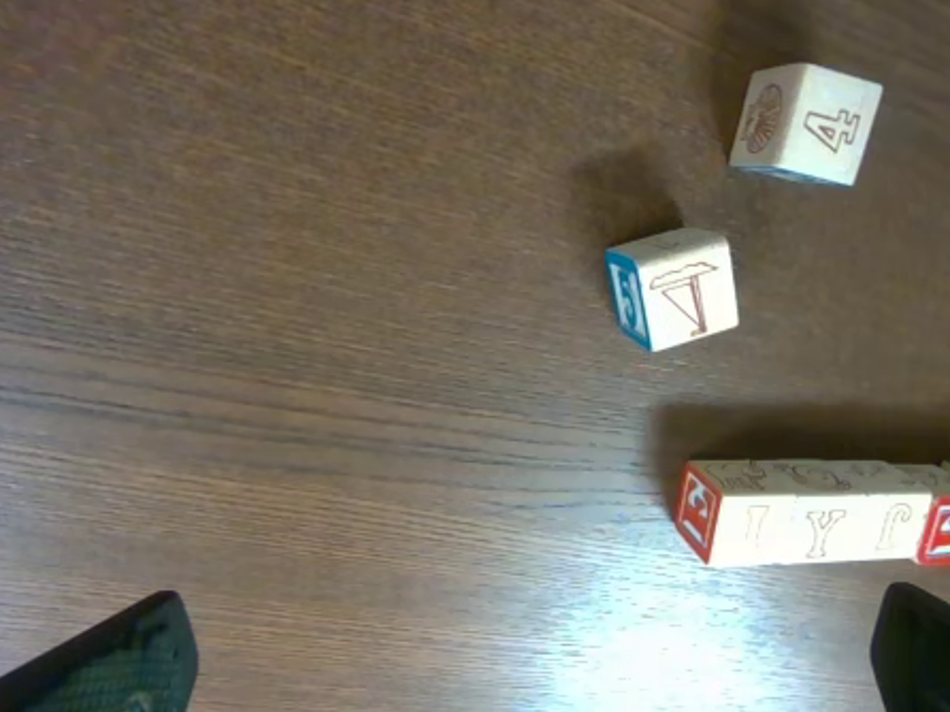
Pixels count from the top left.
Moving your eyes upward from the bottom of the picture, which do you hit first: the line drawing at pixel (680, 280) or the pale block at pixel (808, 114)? The line drawing
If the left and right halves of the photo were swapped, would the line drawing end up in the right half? No
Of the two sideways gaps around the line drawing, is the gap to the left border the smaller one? No
